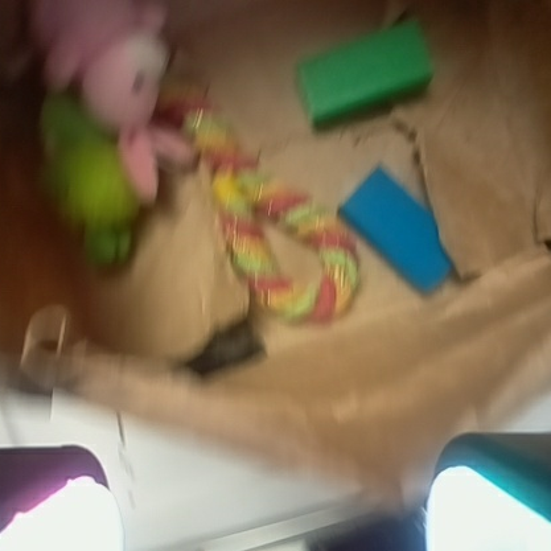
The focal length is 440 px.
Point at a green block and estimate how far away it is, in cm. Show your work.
Location: (383, 66)
Edge pixels: (303, 96), (427, 51)
Apparent size = √((427 − 303)² + (96 − 51)²) = 132 px
True size ≈ 6.3 cm
Distance from the camera = focal length × true size / apparent size = 440 × 6.3 / 132 = 21.0 cm
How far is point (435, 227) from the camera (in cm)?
21.6
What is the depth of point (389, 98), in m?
0.210
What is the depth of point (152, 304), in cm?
22.2
